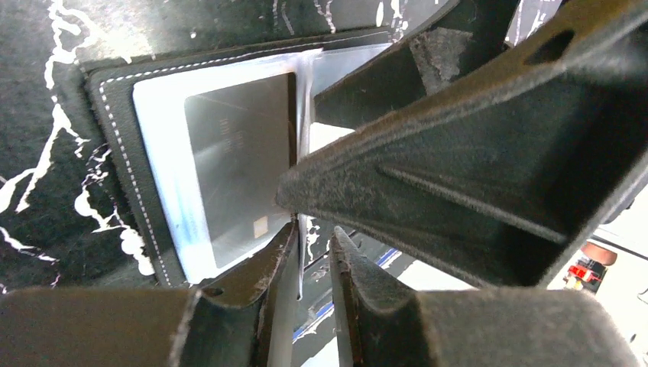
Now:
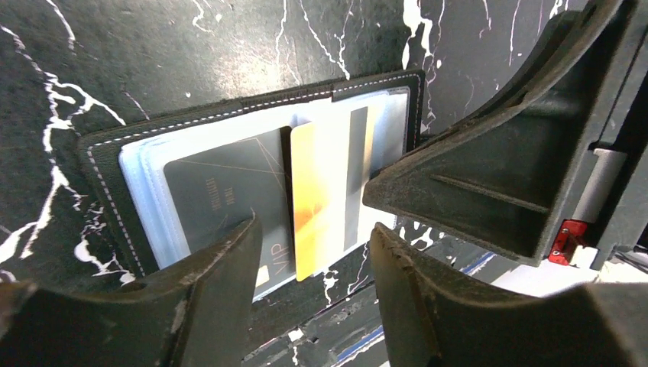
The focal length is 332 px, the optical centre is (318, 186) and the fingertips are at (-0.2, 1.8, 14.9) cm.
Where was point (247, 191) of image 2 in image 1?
[255, 136]
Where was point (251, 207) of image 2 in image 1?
[257, 153]
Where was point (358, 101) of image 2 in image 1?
[344, 53]
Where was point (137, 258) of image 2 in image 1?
[146, 215]
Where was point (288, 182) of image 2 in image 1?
[292, 131]
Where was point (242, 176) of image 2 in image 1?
[252, 119]
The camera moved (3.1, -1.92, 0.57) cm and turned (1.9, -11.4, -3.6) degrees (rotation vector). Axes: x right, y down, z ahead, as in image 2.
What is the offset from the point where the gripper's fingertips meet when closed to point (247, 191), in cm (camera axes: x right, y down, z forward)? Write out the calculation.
In image 1: (255, 136)
Lens distortion: small
Corrected for the turn = (255, 136) rotated by (-1.9, 11.4, 3.6) degrees = (325, 146)
Shift in x = 325 - 247 = 78 px
Pixels from centre = 325 - 318 = 7 px
Depth = (focal length · move right - pixels from centre · move ahead) / shift = (332 · 3.1 - 7 · 0.57) / 78 = (1029.2 - 3.99) / 78 = 1025.21 / 78 = 13.1 cm
Right of the camera = (x - centre x) · depth / focal length = (247 - 318) · 13.1 / 332 = -2.8 cm
Down from the camera = (y - centre y) · depth / focal length = (191 - 186) · 13.1 / 332 = 0.2 cm
From the fingertips = (right, down, depth) - fingertips = (-2.8, 0.2, 13.1) - (-0.2, 1.8, 14.9) = (-2.6, -1.6, -1.8) cm
Between the fingers? no
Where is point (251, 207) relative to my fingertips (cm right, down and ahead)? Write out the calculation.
In image 1: (257, 153)
Lens distortion: small
Corrected for the turn = (257, 153) rotated by (-1.9, 11.4, 3.6) degrees = (326, 163)
Shift in x = 326 - 251 = 75 px
Pixels from centre = 326 - 318 = 8 px
Depth = (focal length · move right - pixels from centre · move ahead) / shift = (332 · 3.1 - 8 · 0.57) / 75 = (1029.2 - 4.56) / 75 = 1024.64 / 75 = 13.7 cm
Right of the camera = (x - centre x) · depth / focal length = (251 - 318) · 13.7 / 332 = -2.8 cm
Down from the camera = (y - centre y) · depth / focal length = (207 - 186) · 13.7 / 332 = 0.9 cm
From the fingertips = (right, down, depth) - fingertips = (-2.8, 0.9, 13.7) - (-0.2, 1.8, 14.9) = (-2.6, -0.9, -1.2) cm
Between the fingers? maybe
